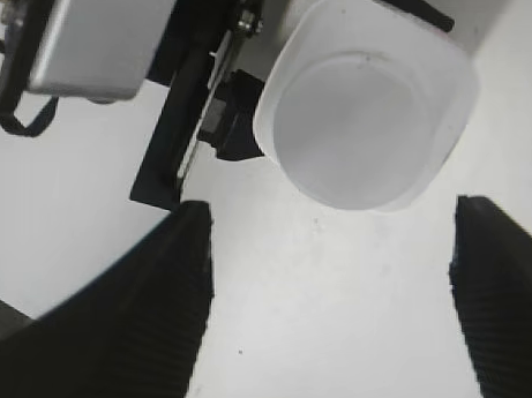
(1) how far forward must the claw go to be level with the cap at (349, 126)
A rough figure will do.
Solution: ~0.02 m
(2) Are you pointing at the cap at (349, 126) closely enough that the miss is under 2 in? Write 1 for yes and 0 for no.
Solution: 1
